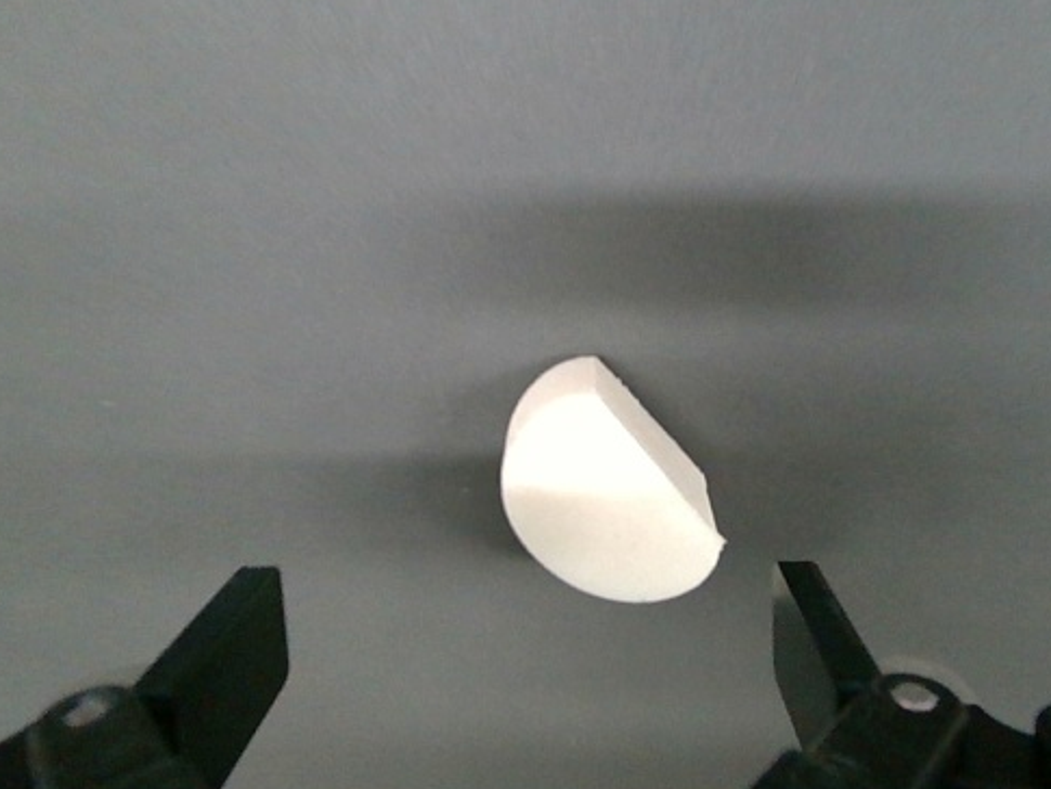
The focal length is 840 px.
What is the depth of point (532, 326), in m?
0.23
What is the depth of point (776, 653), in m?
0.15
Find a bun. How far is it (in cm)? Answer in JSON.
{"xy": [610, 482], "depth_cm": 20.3}
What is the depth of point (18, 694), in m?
0.26
